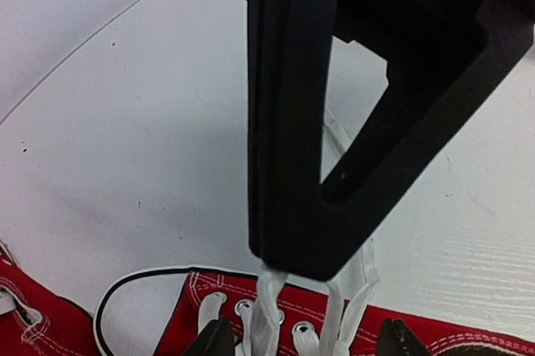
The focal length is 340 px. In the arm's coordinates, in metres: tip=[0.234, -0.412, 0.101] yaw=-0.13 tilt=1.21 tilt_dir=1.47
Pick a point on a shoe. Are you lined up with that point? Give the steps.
Shoe: pixel (151, 316)
Spot straight below the gripper: (311, 332)
Error right in the picture ≈ -0.084 m
Error up in the picture ≈ 0.017 m
Picture right, in the arm's axes = (cos(yaw), sin(yaw)) = (cos(-0.13), sin(-0.13)) = (0.992, -0.130)
Picture up, in the arm's axes = (-sin(yaw), cos(yaw)) = (0.130, 0.992)
Move = error right × picture right + error up × picture up = -0.084 × (0.992, -0.130) + 0.017 × (0.130, 0.992) = (-0.081, 0.028) m
Goal = tip + move = (0.234, -0.412) + (-0.081, 0.028) = (0.153, -0.384) m
Length of the move = √((-0.081)² + 0.028²) = 0.086 m
Lined up (within 0.02 m)? 0.086 ≥ 0.02, so no
